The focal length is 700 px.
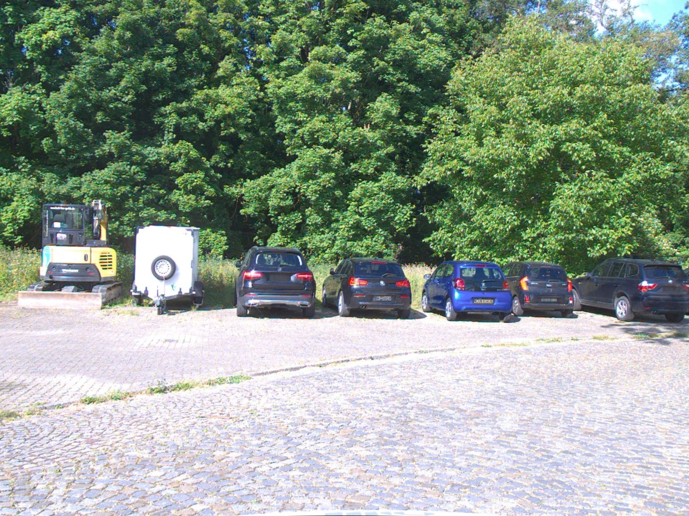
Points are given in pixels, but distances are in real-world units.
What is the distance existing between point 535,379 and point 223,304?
11825mm

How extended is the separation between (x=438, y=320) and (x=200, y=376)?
30.1 ft

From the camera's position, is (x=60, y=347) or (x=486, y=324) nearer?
(x=60, y=347)

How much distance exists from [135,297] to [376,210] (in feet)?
44.2

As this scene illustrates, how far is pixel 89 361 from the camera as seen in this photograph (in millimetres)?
9798

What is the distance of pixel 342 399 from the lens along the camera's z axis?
7.42 metres

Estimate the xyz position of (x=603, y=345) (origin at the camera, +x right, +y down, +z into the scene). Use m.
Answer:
(4.89, 1.59, 13.17)

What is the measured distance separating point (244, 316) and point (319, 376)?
7.90m

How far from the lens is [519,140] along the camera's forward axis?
26580 millimetres

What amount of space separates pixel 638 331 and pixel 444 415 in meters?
11.4

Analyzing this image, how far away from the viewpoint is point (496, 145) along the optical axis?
1040 inches

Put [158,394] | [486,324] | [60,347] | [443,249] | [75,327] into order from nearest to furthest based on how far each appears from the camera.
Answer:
1. [158,394]
2. [60,347]
3. [75,327]
4. [486,324]
5. [443,249]

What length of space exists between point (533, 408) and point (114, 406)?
435cm

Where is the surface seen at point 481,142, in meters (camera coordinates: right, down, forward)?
(5.55, -4.47, 28.21)

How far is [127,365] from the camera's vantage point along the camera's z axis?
382 inches

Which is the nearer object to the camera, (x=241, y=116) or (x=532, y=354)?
(x=532, y=354)

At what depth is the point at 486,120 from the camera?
27060 millimetres

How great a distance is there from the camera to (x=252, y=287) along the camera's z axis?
15.9m

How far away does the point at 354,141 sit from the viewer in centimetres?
2931

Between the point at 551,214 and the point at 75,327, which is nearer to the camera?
the point at 75,327

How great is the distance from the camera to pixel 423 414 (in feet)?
22.5

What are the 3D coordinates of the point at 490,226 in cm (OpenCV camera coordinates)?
(582, -118, 2770)

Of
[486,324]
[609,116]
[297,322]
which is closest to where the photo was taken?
[297,322]
